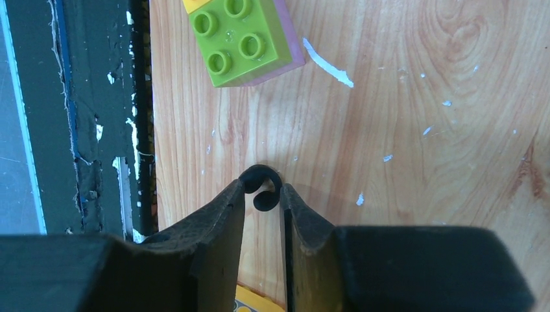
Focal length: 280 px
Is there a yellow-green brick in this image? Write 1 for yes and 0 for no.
1

